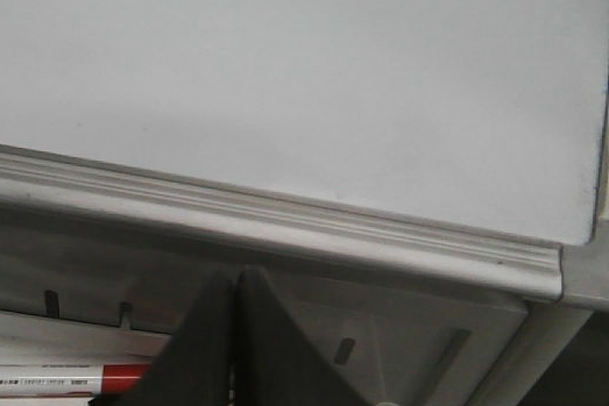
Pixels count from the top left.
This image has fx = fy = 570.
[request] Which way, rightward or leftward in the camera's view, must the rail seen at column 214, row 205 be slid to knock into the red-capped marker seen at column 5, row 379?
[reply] Leftward.
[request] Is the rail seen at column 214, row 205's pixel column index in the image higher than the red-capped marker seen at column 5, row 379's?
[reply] Yes.
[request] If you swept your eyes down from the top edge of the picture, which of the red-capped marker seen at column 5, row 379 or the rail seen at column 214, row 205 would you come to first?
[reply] The rail.
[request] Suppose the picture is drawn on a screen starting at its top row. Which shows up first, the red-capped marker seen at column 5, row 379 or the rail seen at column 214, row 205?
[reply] The rail.
